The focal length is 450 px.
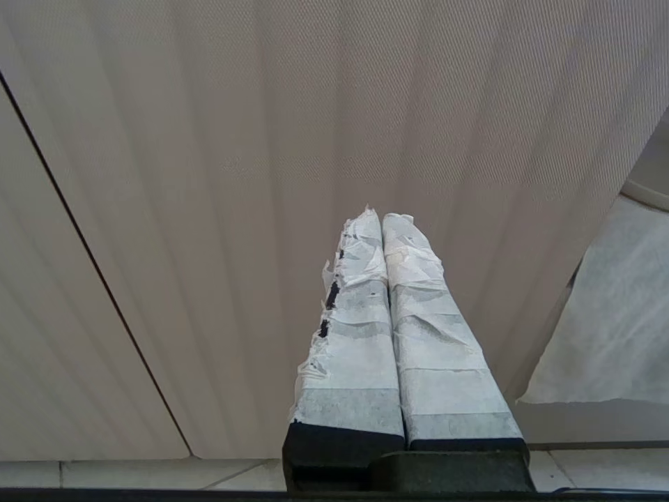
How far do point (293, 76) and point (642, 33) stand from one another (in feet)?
0.667

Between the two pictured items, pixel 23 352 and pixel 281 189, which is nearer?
pixel 281 189

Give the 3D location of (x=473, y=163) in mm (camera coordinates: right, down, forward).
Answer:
(97, -61, 317)

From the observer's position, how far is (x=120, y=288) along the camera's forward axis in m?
0.400

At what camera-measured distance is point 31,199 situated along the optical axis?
0.331 meters

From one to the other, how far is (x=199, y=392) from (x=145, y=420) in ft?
0.381

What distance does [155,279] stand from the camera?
1.285 feet

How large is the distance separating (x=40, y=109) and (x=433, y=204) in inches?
10.54

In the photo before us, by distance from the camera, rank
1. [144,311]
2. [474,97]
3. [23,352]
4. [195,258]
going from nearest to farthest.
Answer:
1. [474,97]
2. [195,258]
3. [144,311]
4. [23,352]

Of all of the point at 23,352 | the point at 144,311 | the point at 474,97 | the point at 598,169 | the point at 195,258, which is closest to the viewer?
the point at 474,97

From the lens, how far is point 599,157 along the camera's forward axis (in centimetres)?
31.6

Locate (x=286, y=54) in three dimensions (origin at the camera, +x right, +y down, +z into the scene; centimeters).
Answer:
(-2.8, -11.3, 26.2)

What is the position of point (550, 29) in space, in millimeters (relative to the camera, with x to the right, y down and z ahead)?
(123, -126, 256)

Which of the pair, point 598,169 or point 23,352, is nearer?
point 598,169

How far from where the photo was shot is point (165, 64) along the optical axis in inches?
10.46

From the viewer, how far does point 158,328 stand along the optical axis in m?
0.439

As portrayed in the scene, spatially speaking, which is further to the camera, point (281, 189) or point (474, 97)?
point (281, 189)

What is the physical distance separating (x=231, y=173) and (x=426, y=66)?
146 mm

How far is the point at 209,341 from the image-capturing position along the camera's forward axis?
456mm

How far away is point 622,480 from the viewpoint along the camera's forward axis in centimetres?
70.9

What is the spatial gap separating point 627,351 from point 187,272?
487 mm

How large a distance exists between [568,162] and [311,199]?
0.185m

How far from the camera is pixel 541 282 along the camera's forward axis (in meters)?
0.407
